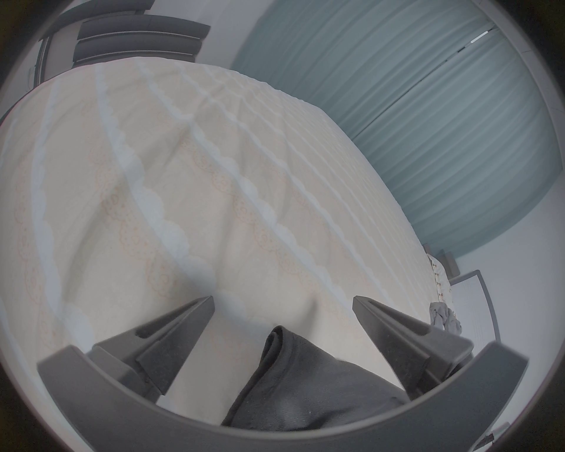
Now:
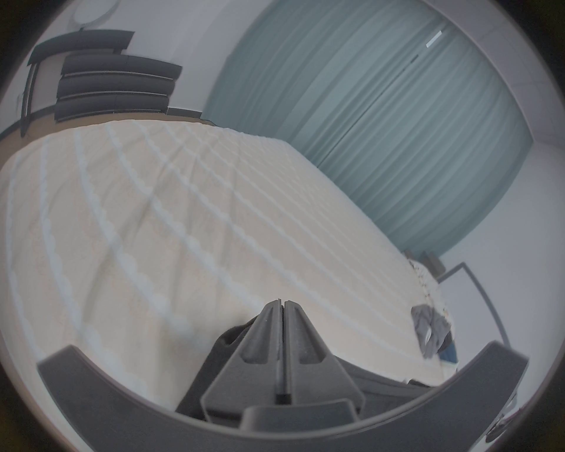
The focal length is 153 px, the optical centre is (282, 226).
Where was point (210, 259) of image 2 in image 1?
[270, 212]
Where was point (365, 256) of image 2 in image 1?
[401, 241]
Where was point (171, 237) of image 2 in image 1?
[218, 175]
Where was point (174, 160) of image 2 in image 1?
[217, 96]
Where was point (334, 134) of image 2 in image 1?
[373, 109]
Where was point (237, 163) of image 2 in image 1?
[284, 115]
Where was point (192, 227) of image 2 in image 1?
[245, 167]
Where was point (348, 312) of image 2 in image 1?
[393, 297]
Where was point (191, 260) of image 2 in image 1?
[246, 210]
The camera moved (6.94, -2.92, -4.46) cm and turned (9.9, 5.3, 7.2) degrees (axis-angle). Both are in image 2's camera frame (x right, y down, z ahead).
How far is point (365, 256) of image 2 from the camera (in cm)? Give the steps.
In image 1: (401, 241)
Lens distortion: too large to triangulate
Estimated depth ≈ 51.3 cm
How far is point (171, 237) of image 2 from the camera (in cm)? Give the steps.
In image 1: (218, 175)
Lens distortion: too large to triangulate
Estimated depth ≈ 17.0 cm
